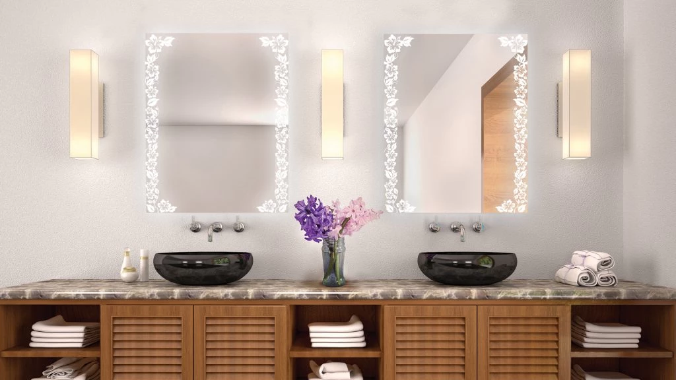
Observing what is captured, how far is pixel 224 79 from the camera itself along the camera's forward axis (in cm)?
262

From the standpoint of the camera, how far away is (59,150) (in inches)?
103

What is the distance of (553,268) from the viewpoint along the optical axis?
2.60 meters

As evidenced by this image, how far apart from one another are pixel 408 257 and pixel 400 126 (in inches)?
29.4

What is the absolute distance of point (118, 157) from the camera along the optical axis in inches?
103

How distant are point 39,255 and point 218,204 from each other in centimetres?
105

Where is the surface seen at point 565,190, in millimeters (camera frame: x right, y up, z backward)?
(1295, -2, -2621)

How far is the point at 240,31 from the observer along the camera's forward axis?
8.67 ft

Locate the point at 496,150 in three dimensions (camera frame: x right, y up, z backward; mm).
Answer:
(898, 222, -2604)

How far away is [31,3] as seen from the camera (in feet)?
8.63

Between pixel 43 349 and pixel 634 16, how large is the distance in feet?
11.5

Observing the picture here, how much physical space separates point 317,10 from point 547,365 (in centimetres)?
220

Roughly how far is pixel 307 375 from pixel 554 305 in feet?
4.34

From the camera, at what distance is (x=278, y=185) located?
103 inches

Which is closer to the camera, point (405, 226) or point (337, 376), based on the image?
point (337, 376)

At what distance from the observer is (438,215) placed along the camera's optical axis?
261cm

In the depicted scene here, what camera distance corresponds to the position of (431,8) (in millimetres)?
2646

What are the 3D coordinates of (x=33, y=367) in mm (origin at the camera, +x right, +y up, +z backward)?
(-1580, -923, -2387)

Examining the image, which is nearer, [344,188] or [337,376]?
[337,376]

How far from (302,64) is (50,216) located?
1667mm

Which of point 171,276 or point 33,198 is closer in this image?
point 171,276
